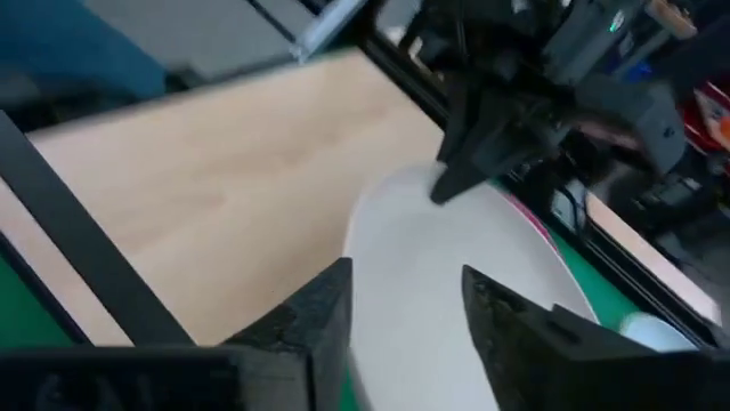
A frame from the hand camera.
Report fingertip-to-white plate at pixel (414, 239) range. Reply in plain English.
5 in.
